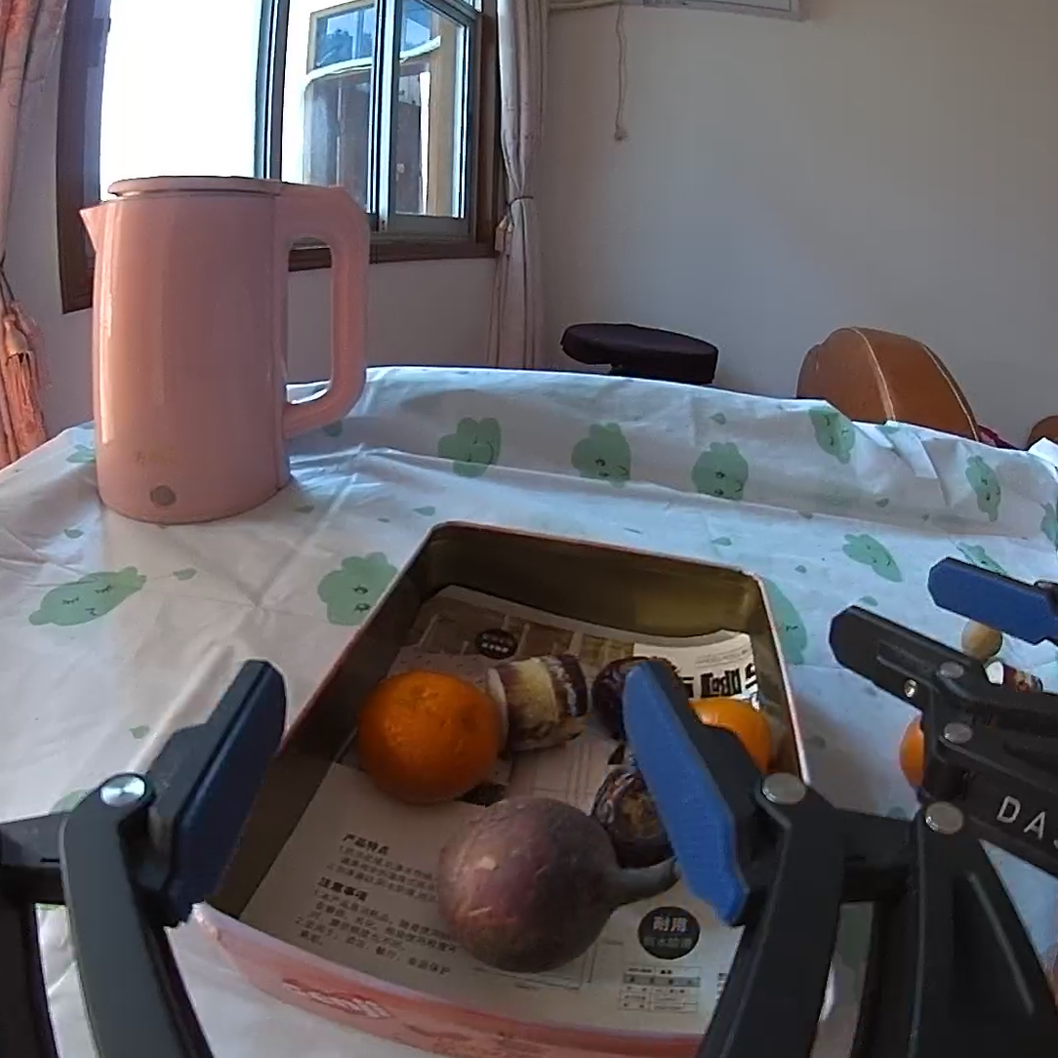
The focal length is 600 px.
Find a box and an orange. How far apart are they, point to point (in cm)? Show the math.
Box: at (618, 590), depth ≈ 25.9 cm
Orange: at (428, 732), depth ≈ 17.0 cm
Offset across the image ≈ 8.7 cm
Depth offset = 25.9 - 17.0 = 8.9 cm
Total distance = sqrt(offset across the image^2 + depth offset^2) = sqrt(8.7^2 + 8.9^2) = 12.4 cm
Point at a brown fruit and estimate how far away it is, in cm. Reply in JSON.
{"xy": [531, 881], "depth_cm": 11.2}
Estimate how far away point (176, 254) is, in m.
0.293
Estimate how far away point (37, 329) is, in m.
0.702
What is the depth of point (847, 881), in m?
0.057
